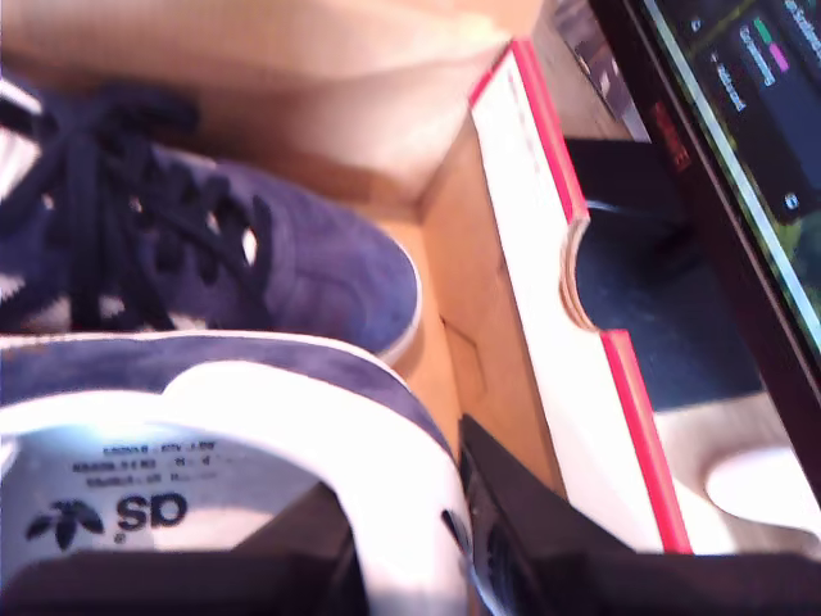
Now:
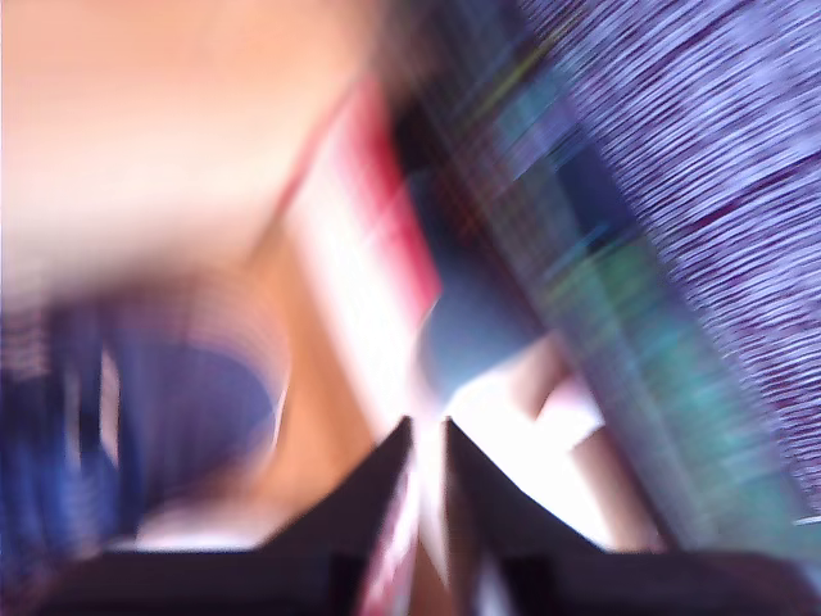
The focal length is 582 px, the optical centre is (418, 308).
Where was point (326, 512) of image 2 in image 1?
on the gripper
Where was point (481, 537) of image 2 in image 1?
on the gripper
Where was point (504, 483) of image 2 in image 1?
on the gripper
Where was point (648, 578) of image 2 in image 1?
on the gripper
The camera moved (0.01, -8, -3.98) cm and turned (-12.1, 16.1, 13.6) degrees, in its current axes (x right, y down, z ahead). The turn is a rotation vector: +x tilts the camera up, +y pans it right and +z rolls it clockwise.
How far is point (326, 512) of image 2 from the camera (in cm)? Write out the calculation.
In image 1: it moves with the camera, so can't triangulate
Depth by eye ≈ 8.8 cm
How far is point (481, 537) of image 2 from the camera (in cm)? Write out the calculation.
In image 1: it moves with the camera, so can't triangulate
Depth by eye ≈ 8.2 cm
